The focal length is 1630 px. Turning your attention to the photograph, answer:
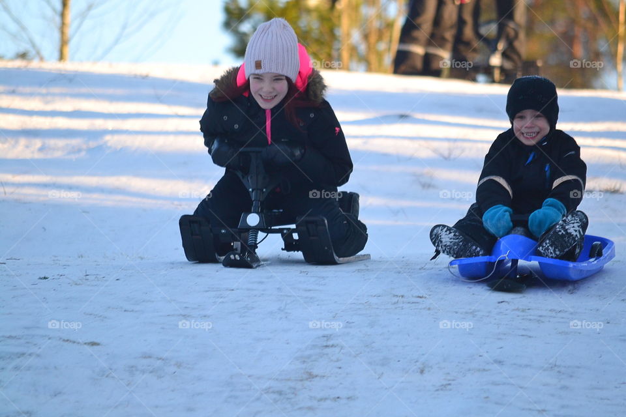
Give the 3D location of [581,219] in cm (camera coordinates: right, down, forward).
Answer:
(129, 5, 783)

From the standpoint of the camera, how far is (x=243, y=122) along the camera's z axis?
9.54m

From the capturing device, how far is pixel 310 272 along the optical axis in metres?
8.80

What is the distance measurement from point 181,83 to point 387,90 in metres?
2.85

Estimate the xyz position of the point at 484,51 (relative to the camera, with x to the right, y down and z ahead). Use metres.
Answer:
(4.57, -4.17, 43.34)

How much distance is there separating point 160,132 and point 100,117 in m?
1.12

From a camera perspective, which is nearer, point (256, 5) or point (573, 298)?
point (573, 298)

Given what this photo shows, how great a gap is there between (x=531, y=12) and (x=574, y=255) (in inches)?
2276

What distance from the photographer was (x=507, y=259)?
795 cm

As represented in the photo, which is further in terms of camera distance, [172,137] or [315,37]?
[315,37]

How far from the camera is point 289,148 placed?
9.08 meters

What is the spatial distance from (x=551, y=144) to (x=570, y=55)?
56843 millimetres

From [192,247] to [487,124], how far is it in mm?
11170

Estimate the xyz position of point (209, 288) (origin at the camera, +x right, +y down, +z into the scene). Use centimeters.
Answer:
(-49, 39, 780)

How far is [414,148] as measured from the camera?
18.2m

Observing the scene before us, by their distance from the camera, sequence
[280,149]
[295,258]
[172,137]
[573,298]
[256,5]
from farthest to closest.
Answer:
[256,5]
[172,137]
[295,258]
[280,149]
[573,298]

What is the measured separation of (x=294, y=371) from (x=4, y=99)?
15.1m

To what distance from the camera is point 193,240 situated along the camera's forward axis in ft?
30.6

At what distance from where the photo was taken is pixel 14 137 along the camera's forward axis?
1831cm

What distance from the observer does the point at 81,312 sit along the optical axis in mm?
7074

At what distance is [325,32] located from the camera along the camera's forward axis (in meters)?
57.7

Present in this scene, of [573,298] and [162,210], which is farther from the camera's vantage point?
[162,210]

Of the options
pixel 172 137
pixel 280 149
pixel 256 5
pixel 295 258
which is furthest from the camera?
pixel 256 5
